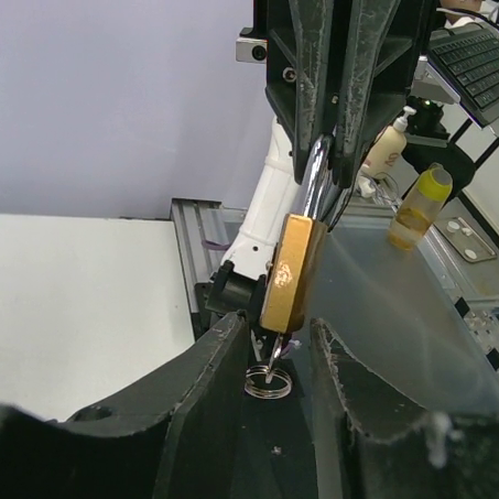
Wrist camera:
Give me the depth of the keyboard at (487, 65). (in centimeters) 76 cm
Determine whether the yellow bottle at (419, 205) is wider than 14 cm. no
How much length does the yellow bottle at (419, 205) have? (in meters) 0.19 m
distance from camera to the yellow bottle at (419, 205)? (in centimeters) 95 cm
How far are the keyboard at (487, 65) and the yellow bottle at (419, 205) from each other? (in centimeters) 28 cm
